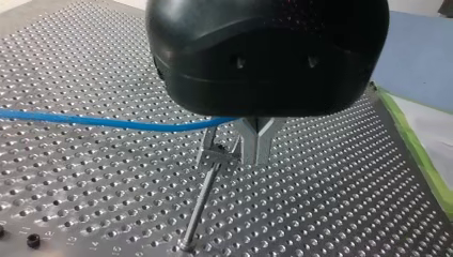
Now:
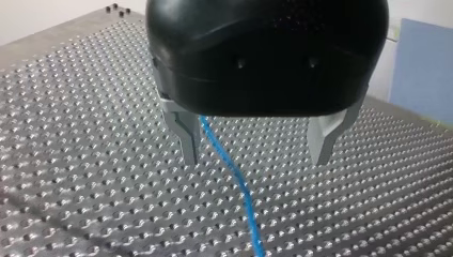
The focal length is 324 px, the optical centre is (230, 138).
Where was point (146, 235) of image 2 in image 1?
[134, 144]
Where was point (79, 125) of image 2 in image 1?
[63, 81]
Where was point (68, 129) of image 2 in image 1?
[56, 83]
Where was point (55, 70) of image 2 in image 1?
[28, 42]
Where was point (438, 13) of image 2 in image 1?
out of view
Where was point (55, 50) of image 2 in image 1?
[24, 28]
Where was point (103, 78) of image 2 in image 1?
[71, 48]
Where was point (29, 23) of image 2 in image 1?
out of view
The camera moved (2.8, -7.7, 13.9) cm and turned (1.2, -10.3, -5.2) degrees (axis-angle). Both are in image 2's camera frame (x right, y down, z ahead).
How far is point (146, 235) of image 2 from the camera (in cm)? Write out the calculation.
Match in image 1: (134, 144)
Lens distortion: small
With the camera's turn undone = (134, 144) rotated by (-1.2, 10.3, 5.2) degrees = (194, 145)
Disparity in y = 145 − 235 = -90 px
Pixels from centre = 145 − 138 = 7 px
Depth = (focal length × move down − pixels from centre × move ahead) / disparity = (324 × (-7.7) − 7 × 13.9) / (-90) = (-2494.8 − 97.3) / (-90) = -2592.1 / (-90) = 28.8 cm
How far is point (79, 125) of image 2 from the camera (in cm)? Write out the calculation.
Match in image 1: (63, 81)
Lens distortion: small
With the camera's turn undone = (63, 81) rotated by (-1.2, 10.3, 5.2) degrees = (136, 80)
Disparity in x = 136 − 79 = 57 px
Pixels from centre = 136 − 230 = -94 px
Depth = (focal length × move right − pixels from centre × move ahead) / disparity = (324 × 2.8 − (-94) × 13.9) / 57 = (907.2 − (-1306.6)) / 57 = 2213.8 / 57 = 38.8 cm
